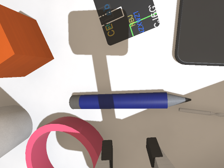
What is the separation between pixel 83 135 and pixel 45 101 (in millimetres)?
71

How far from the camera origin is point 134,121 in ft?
0.49

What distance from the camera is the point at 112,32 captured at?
5.75 inches

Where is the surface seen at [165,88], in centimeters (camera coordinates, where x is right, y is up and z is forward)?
(5.3, -0.5, 13.7)

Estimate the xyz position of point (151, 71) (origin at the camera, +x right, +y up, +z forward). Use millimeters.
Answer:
(39, 12, 140)

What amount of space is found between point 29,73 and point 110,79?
10.4cm

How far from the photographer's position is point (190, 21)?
0.12 metres

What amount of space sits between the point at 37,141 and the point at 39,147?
14 millimetres

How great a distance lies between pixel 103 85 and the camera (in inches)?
6.08

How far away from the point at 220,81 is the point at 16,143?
22.2 centimetres

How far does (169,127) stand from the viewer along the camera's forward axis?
0.14 meters

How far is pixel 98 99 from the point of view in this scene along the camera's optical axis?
0.14 m

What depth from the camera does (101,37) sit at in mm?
150

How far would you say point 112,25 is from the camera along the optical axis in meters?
0.14

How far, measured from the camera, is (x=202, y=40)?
0.12m

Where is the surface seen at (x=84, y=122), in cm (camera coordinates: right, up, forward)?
(-3.1, -4.4, 16.1)
